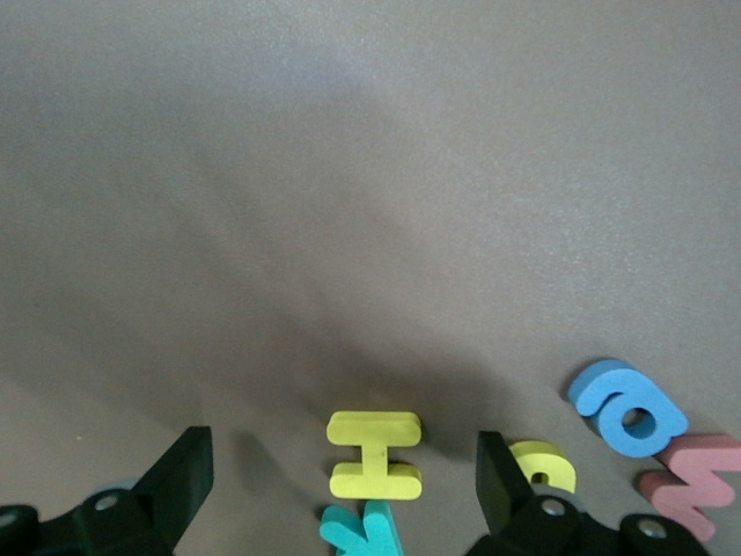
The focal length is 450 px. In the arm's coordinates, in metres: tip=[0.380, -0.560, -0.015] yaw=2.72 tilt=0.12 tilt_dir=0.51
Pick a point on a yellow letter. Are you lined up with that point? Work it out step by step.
Yellow letter: pixel (374, 455)
Spot straight below the gripper: (346, 452)
Gap right in the picture ≈ 0.011 m
Gap up in the picture ≈ 0.006 m
Picture right, in the arm's axes = (cos(yaw), sin(yaw)) = (cos(2.72), sin(2.72)) = (-0.912, 0.409)
Picture up, in the arm's axes = (-sin(yaw), cos(yaw)) = (-0.409, -0.912)
Move = gap right × picture right + gap up × picture up = 0.011 × (-0.912, 0.409) + 0.006 × (-0.409, -0.912) = (-0.012, -0.001) m
New position = tip + move = (0.380, -0.560) + (-0.012, -0.001) = (0.368, -0.561) m
Length of the move = √((-0.012)² + (-0.001)²) = 0.012 m
Lined up (within 0.02 m)? 0.012 < 0.02, so yes
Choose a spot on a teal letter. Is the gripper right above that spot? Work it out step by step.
Teal letter: pixel (365, 533)
Spot straight below the gripper: (346, 452)
Gap right in the picture ≈ 0.007 m
Gap up in the picture ≈ -0.026 m
Picture right, in the arm's axes = (cos(yaw), sin(yaw)) = (cos(2.72), sin(2.72)) = (-0.912, 0.409)
Picture up, in the arm's axes = (-sin(yaw), cos(yaw)) = (-0.409, -0.912)
Move = gap right × picture right + gap up × picture up = 0.007 × (-0.912, 0.409) + (-0.026) × (-0.409, -0.912) = (0.004, 0.027) m
New position = tip + move = (0.380, -0.560) + (0.004, 0.027) = (0.384, -0.533) m
Length of the move = √(0.004² + 0.027²) = 0.027 m
Lined up (within 0.02 m)? 0.027 ≥ 0.02, so no
